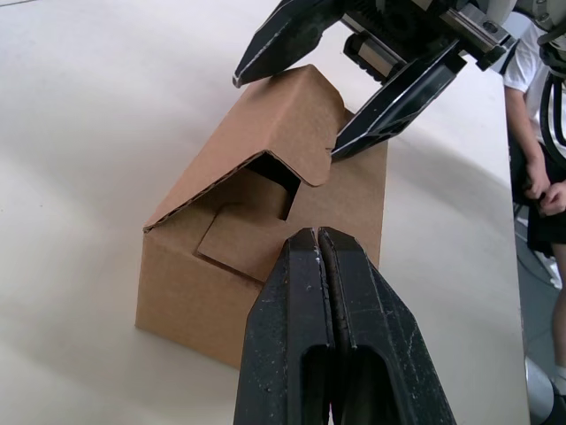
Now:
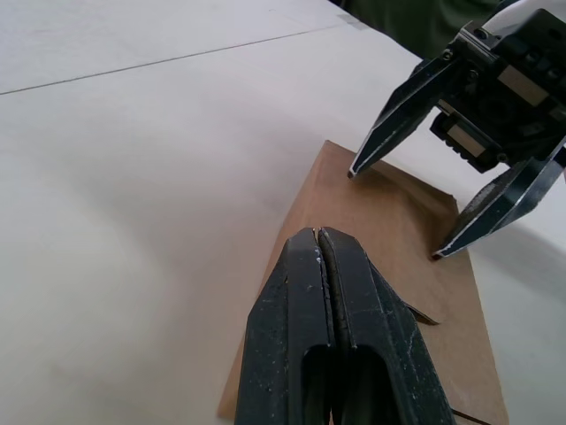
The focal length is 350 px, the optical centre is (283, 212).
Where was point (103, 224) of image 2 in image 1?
[23, 183]
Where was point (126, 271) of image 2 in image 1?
[51, 229]
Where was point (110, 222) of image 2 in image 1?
[32, 181]
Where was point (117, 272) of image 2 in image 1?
[41, 230]
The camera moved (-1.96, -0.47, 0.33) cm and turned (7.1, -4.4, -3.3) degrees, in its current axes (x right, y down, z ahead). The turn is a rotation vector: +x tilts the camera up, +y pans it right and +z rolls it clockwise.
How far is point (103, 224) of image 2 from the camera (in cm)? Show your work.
Match in image 1: (23, 183)
Lens distortion: small
With the camera's turn undone = (23, 183) rotated by (-7.1, 4.4, 3.3) degrees = (64, 213)
Shift in x = 64 − 103 = -39 px
Pixels from centre = 64 − 283 = -219 px
Depth = (focal length × move right − pixels from centre × move ahead) ÷ shift = (350 × (-1.96) − (-219) × 0.33) ÷ (-39) = (-686 − (-72.27)) ÷ (-39) = -613.73 ÷ (-39) = 15.7 cm
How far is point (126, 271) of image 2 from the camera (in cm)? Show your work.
Match in image 1: (51, 229)
Lens distortion: small
With the camera's turn undone = (51, 229) rotated by (-7.1, 4.4, 3.3) degrees = (84, 259)
Shift in x = 84 − 126 = -42 px
Pixels from centre = 84 − 283 = -199 px
Depth = (focal length × move right − pixels from centre × move ahead) ÷ shift = (350 × (-1.96) − (-199) × 0.33) ÷ (-42) = (-686 − (-65.67)) ÷ (-42) = -620.33 ÷ (-42) = 14.8 cm
